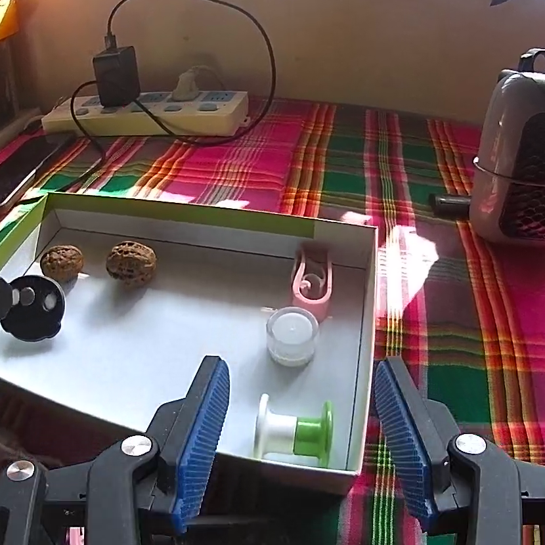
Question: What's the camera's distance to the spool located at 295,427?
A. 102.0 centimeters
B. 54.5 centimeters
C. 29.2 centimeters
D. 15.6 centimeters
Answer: D. 15.6 centimeters

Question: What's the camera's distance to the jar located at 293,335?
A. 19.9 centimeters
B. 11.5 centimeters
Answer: A. 19.9 centimeters

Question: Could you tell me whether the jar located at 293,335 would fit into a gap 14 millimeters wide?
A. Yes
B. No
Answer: B. No

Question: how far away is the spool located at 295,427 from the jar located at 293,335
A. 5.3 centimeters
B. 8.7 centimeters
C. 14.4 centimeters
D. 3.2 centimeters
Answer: A. 5.3 centimeters

